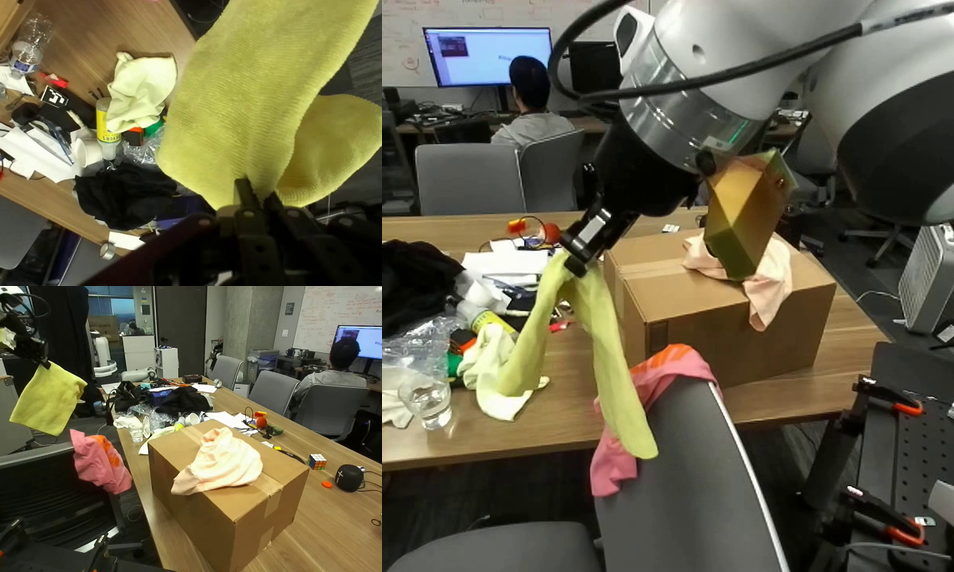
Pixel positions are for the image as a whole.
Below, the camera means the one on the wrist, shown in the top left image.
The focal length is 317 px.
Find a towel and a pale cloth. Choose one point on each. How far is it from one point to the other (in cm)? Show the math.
Towel: at (237, 108), depth ~ 16.7 cm
Pale cloth: at (142, 91), depth ~ 81.4 cm
Difference across the image ~ 21.4 cm
Depth difference = 81.4 - 16.7 = 64.7 cm
Total distance = sqrt(difference across the image**2 + depth difference**2) = sqrt(21.4**2 + 64.7**2) = 68.1 cm
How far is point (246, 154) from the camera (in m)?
0.17
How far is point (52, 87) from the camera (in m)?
0.87
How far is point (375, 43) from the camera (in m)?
1.52
